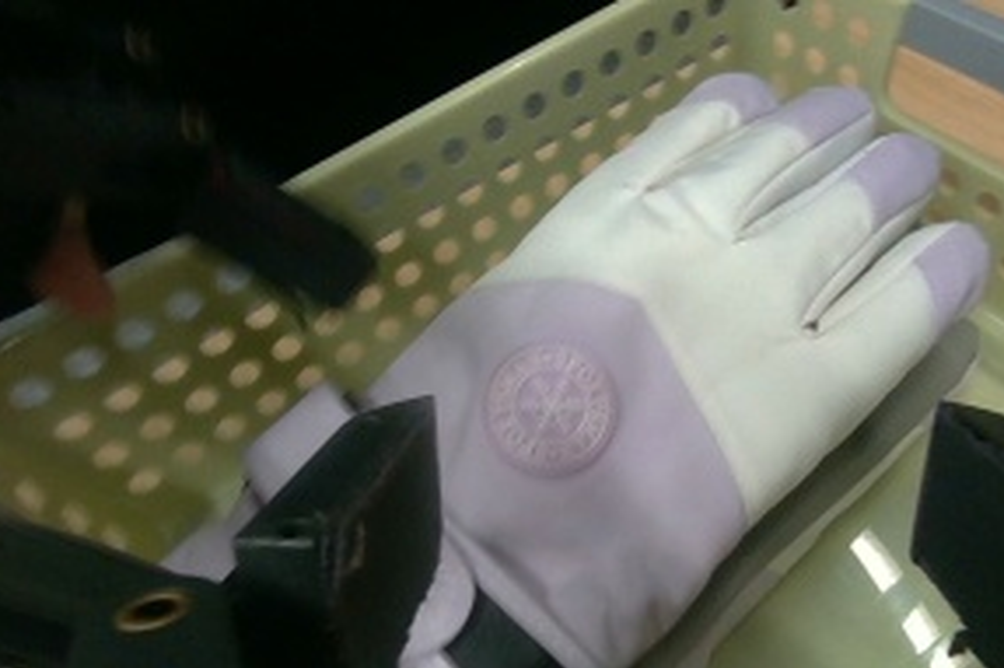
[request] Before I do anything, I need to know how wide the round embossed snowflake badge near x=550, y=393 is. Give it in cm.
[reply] 2.8
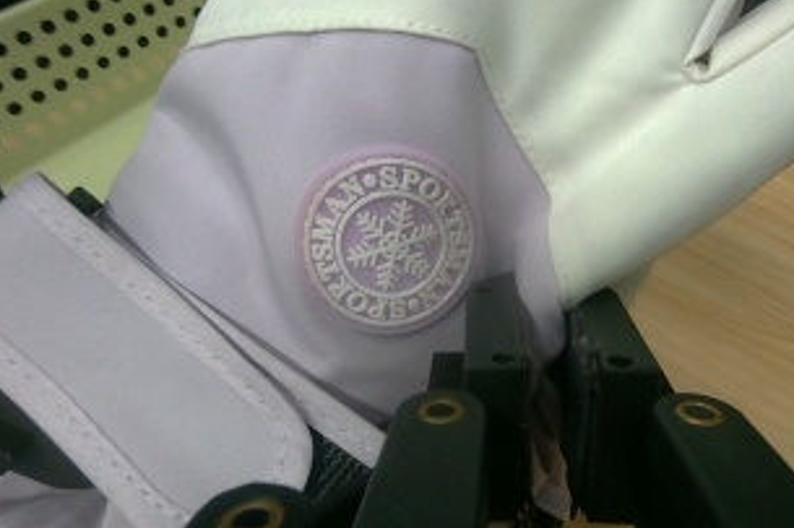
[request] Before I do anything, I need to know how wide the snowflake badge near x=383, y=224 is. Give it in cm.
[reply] 2.6
